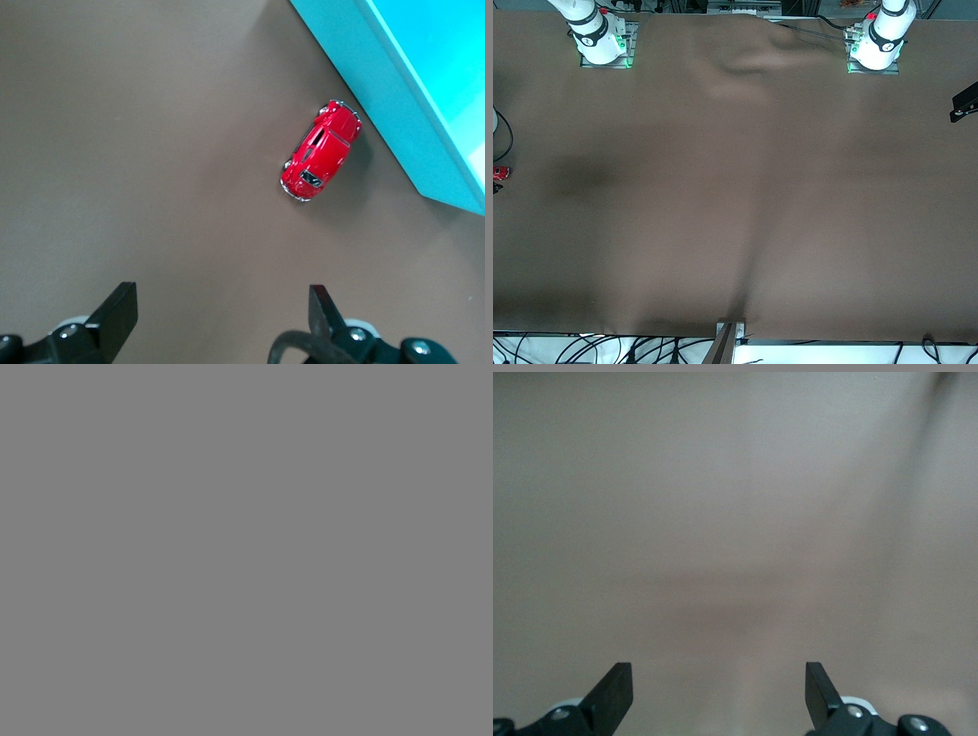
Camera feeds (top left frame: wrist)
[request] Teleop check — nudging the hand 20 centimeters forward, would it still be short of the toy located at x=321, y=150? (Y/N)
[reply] N
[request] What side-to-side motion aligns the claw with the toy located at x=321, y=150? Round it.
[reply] Should be 8 centimeters right.
